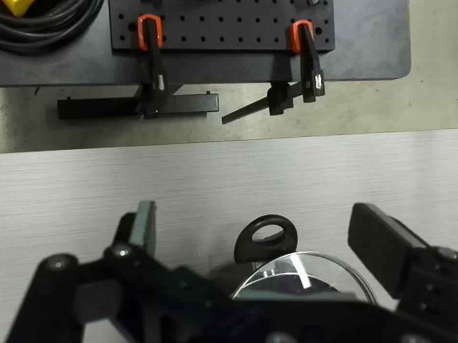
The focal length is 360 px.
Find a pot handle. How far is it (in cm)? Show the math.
Position in the image: (267, 251)
Edges: (263, 215), (267, 262)
Apparent size = √((267 - 263)² + (262 - 215)²) = 47 px
Physical size ≈ 6.3 cm
Distance from the camera = focal length × physical size / apparent size = 360 × 6.3 / 47 = 48.3 cm
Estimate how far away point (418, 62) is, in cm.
168.3
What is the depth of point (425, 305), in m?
0.087
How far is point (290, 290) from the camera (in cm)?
45.0
